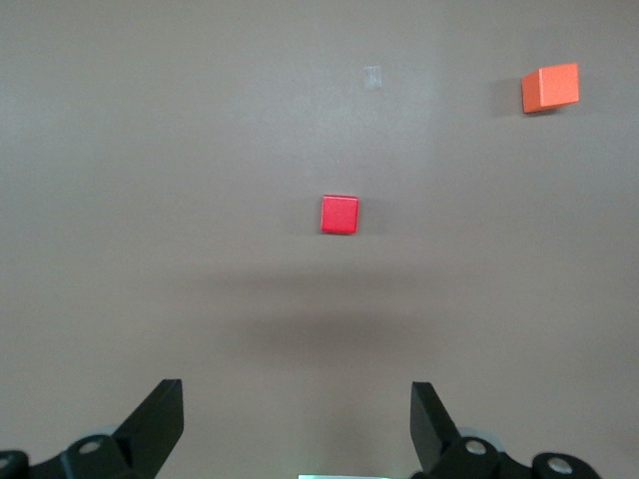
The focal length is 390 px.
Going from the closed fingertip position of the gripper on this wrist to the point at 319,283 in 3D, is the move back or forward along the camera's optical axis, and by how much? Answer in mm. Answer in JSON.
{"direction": "forward", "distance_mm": 433}

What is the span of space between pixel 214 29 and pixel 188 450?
662mm

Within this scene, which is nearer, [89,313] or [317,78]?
[317,78]

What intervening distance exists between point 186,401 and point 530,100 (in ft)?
2.280

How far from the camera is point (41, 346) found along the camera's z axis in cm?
62.1

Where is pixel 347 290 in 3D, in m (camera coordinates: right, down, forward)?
(0.039, 0.073, 0.598)

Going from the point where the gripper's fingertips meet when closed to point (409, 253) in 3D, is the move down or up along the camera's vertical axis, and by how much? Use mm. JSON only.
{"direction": "up", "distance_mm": 47}

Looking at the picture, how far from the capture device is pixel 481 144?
22.00 inches

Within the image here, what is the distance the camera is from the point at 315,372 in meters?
0.619

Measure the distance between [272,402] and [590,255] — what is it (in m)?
0.547

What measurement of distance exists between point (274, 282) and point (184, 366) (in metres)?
0.204

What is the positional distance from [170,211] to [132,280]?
0.420 feet

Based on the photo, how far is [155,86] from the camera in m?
0.553

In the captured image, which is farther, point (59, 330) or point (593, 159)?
point (59, 330)

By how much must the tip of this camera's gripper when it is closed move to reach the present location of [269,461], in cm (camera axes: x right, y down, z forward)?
(-8.0, 30.4, 48.2)

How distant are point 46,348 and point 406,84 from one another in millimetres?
697

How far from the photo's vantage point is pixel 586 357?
60.8 centimetres

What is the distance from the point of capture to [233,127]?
1.842ft

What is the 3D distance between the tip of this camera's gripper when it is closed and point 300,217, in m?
0.430

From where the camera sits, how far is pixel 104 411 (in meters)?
0.638

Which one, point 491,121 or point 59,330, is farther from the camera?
point 59,330

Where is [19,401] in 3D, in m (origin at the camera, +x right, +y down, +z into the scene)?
(-0.503, 0.262, 0.637)

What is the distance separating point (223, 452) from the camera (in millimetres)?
646

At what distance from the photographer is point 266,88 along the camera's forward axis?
552 mm

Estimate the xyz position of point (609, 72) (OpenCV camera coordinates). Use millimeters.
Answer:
(403, -241, 539)
